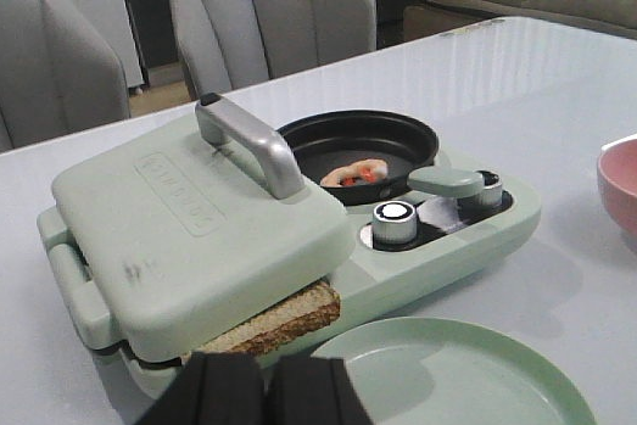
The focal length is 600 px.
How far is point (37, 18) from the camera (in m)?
1.192
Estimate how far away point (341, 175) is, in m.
0.532
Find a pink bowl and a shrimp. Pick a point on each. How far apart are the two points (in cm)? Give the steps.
Pink bowl: pixel (626, 163), depth ≈ 55.3 cm
Shrimp: pixel (372, 169), depth ≈ 53.5 cm
Difference in the image plane ≈ 23.6 cm
Depth difference = 55.3 - 53.5 = 1.8 cm
Distance = √(difference in the image plane² + depth difference²) = √(23.6² + 1.8²) = 23.7 cm
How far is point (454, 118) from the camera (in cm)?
77.0
